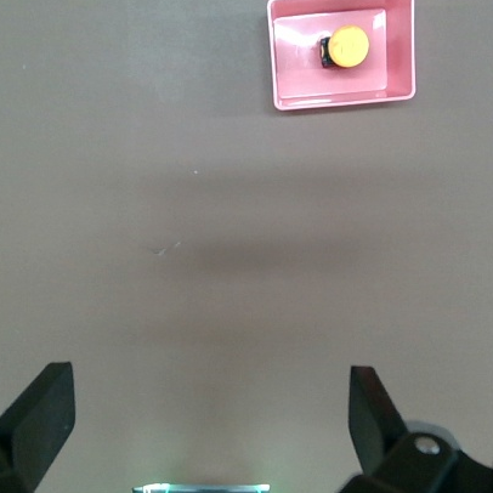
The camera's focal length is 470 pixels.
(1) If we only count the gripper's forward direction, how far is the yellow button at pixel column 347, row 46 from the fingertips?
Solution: Approximately 31.2 cm.
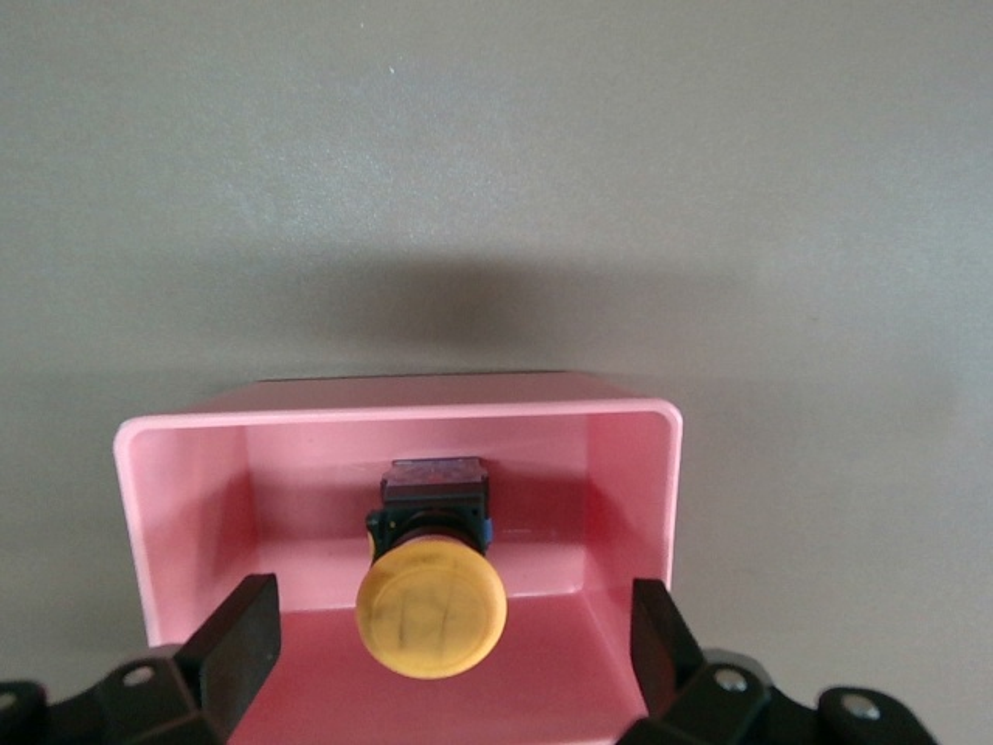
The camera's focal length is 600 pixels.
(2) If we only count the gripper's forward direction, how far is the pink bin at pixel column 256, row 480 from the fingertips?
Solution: Approximately 6.0 cm.
